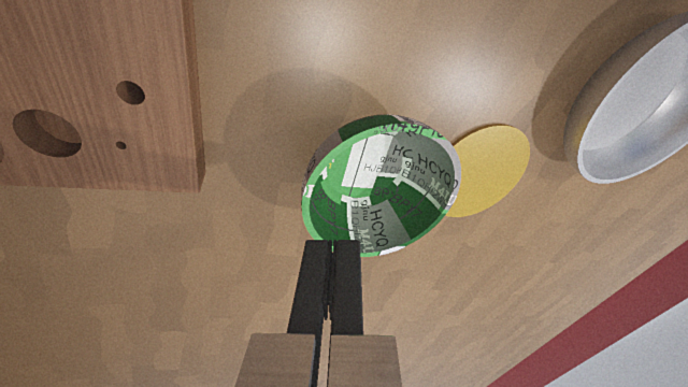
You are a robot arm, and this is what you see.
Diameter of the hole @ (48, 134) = 26 millimetres
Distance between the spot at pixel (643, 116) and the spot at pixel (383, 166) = 253 millimetres
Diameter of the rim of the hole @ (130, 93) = 12 millimetres
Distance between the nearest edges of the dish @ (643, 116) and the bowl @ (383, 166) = 114 millimetres
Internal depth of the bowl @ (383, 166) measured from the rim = 44 millimetres
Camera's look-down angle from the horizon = 51°
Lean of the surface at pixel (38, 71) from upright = 90°
